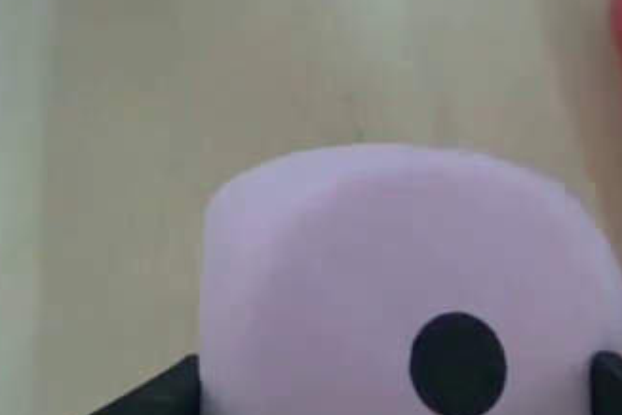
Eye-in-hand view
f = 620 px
If this photo were printed mirror-reversed across a two-page spread, which page would the pink die at (413, 292) be on, left or right?
left

To centre the pink die at (413, 292) by extending the frame, which side should I extend, right or left?
right

